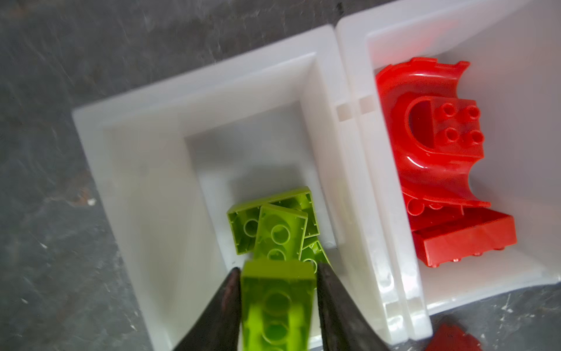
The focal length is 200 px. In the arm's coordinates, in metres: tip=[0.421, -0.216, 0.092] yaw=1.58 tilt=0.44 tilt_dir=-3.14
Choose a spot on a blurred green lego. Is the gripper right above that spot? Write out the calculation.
Blurred green lego: pixel (278, 304)
Spot straight below the gripper: (280, 279)
Gap right in the picture ≈ -0.001 m
Gap up in the picture ≈ -0.001 m
Picture right, in the arm's axes = (cos(yaw), sin(yaw)) = (cos(1.58), sin(1.58)) = (-0.009, 1.000)
Picture up, in the arm's axes = (-sin(yaw), cos(yaw)) = (-1.000, -0.009)
Move = gap right * picture right + gap up * picture up = -0.001 * (-0.009, 1.000) + (-0.001) * (-1.000, -0.009) = (0.001, -0.001) m
Goal = tip + move = (0.421, -0.216) + (0.001, -0.001) = (0.422, -0.217) m
Distance to move = sqrt(0.001^2 + (-0.001)^2) = 0.001 m
Lined up (within 0.02 m)? 0.001 < 0.02, so yes
